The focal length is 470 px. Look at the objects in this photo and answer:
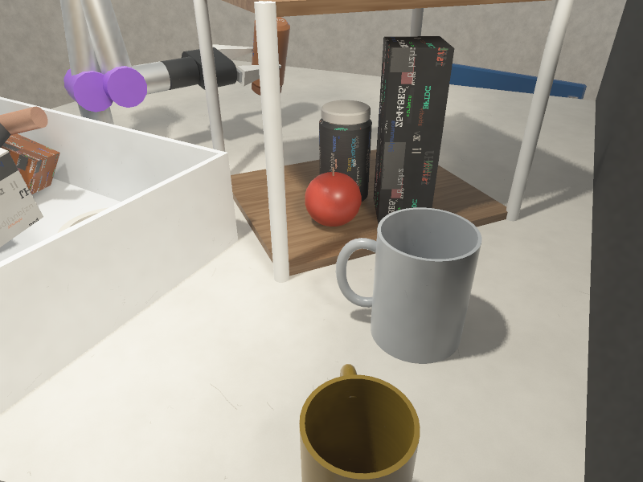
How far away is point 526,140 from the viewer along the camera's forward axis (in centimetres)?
58.5

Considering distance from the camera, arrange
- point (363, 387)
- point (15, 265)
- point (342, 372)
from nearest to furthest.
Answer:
point (363, 387)
point (342, 372)
point (15, 265)

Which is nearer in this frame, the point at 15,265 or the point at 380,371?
the point at 15,265

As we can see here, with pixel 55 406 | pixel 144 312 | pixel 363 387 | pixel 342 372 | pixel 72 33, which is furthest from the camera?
pixel 72 33

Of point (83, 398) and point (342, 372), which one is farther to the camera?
point (83, 398)

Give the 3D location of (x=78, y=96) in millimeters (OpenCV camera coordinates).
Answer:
(-358, -213, 691)

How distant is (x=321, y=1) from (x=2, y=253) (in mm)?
481

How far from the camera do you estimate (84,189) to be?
72.2 centimetres

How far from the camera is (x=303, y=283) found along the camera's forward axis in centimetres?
52.8

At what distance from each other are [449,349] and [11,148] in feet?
2.040

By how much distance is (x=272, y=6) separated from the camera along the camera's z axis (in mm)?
380

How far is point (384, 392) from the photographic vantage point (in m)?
0.280

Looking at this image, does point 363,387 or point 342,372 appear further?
point 342,372

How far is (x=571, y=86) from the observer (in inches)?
49.10

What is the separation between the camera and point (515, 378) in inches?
16.21

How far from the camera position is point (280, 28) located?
821mm

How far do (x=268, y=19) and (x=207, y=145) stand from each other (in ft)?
1.739

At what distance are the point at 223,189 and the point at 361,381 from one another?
13.16 inches

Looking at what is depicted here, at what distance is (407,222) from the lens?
1.453 feet

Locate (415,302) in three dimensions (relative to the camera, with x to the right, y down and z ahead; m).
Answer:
(0.079, 0.051, 0.390)

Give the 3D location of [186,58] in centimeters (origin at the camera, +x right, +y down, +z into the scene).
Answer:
(-22.3, -30.1, 77.2)

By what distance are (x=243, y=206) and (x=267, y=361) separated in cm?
28.2

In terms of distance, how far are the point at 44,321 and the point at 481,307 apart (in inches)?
16.27
